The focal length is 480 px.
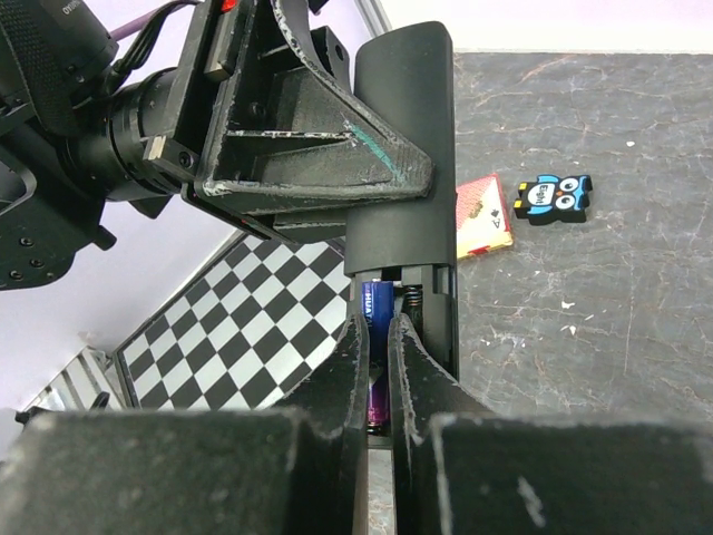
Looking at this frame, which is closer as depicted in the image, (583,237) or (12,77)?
(12,77)

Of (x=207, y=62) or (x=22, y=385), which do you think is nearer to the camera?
(x=207, y=62)

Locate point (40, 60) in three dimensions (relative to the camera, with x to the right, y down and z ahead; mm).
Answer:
(-129, -85, 204)

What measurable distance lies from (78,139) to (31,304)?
1.814 feet

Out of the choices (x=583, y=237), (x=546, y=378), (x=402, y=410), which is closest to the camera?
(x=402, y=410)

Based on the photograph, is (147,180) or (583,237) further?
(583,237)

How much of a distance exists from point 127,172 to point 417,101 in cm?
14.5

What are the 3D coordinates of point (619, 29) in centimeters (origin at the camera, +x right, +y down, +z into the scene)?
(32.6, -29.4, 57.2)

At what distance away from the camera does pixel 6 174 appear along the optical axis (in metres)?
0.248

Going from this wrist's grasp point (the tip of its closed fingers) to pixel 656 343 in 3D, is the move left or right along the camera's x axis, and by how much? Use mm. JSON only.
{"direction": "right", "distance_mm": 221}

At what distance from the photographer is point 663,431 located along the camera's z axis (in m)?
0.032

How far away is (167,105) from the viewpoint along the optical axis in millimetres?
187

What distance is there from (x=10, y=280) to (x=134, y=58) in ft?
0.434

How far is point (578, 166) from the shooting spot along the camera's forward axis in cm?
49.3

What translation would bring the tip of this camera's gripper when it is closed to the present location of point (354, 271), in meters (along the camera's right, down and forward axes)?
(-0.008, -0.016, 0.013)

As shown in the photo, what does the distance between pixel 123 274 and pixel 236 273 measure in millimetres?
223

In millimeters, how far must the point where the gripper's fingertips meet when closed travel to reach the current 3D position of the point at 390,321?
12

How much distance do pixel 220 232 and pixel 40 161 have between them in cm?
58.8

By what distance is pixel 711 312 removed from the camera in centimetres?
34.4

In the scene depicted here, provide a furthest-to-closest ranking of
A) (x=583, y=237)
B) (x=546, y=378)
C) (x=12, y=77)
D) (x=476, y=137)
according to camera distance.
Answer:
(x=476, y=137) → (x=583, y=237) → (x=546, y=378) → (x=12, y=77)

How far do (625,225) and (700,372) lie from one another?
15.1cm

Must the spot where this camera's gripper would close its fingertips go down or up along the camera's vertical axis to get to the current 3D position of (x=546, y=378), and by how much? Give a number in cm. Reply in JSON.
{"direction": "down", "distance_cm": 7.2}

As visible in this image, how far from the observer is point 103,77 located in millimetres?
230

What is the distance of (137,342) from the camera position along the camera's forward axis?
646 millimetres

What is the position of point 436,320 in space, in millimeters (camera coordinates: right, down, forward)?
(25, 16, 149)

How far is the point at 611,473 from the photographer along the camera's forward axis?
0.031m

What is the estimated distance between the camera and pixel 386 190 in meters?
0.154
